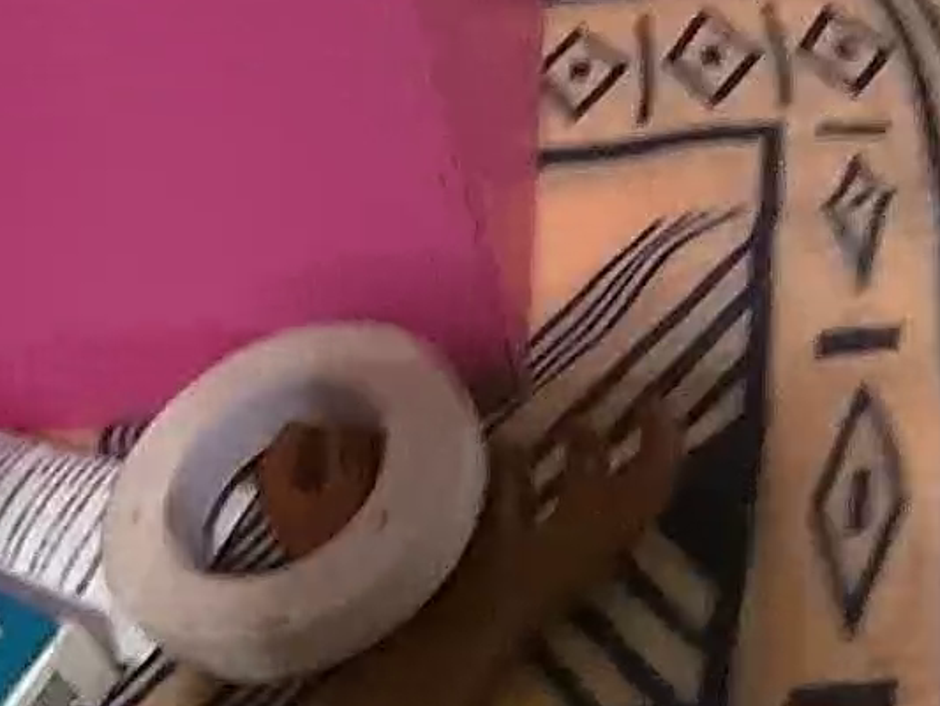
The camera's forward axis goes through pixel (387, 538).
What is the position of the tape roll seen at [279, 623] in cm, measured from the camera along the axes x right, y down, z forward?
(-0.9, 2.2, 14.3)
